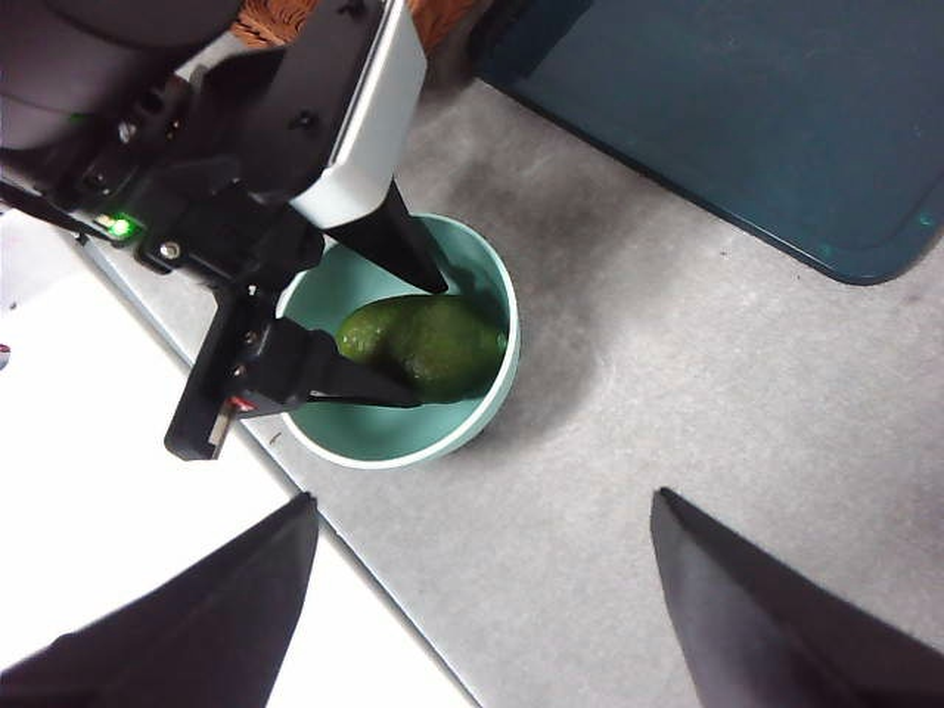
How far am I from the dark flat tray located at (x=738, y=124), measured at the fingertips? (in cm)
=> 28.1
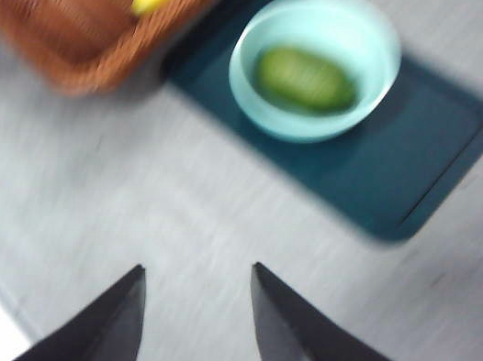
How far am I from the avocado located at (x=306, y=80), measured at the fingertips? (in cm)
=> 24.4
